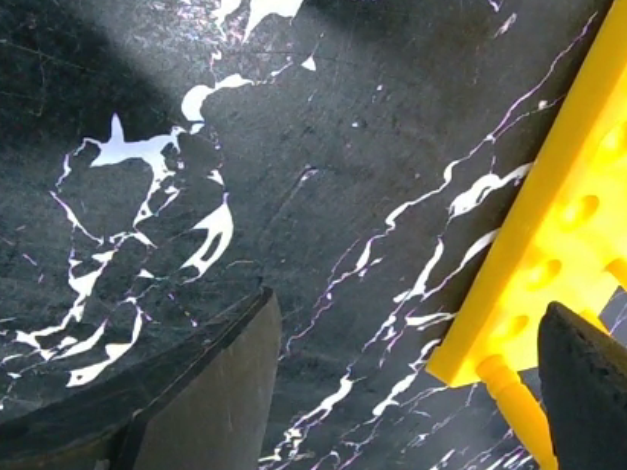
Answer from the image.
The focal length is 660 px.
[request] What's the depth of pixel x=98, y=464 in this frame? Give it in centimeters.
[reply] 7.2cm
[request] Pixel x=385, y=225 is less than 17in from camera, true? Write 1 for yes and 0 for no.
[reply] 1
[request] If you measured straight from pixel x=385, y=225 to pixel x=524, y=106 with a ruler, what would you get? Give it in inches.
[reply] 2.3in
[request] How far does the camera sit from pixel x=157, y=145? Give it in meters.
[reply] 0.163m
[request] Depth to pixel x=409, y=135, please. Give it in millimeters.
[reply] 190mm
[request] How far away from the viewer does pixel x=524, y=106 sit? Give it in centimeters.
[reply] 19.8cm
